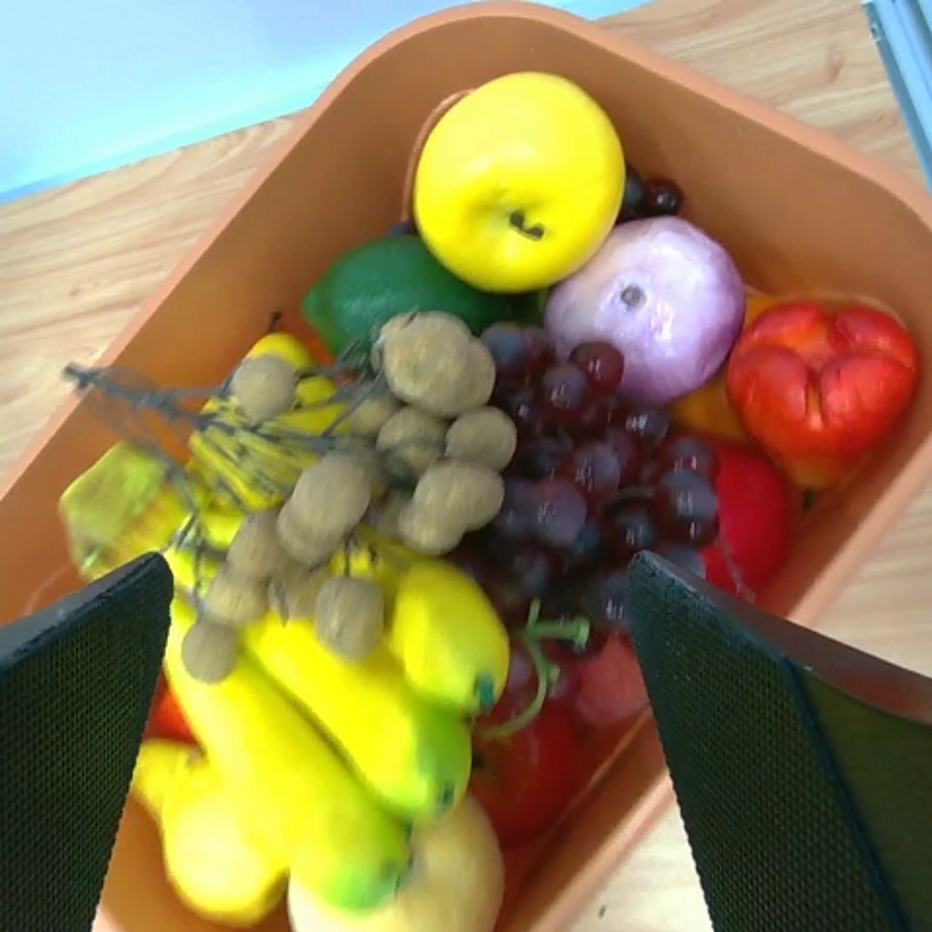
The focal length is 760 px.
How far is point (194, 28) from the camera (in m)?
0.490
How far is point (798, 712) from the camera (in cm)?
8.5
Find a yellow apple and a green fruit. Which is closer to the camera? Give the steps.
Yellow apple: pixel (519, 174), depth ≈ 26.4 cm
Green fruit: pixel (385, 277), depth ≈ 31.7 cm
Compare the depths: 26.4 < 31.7
Answer: yellow apple
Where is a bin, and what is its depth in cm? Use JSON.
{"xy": [810, 213], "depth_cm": 29.0}
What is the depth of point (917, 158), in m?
0.420
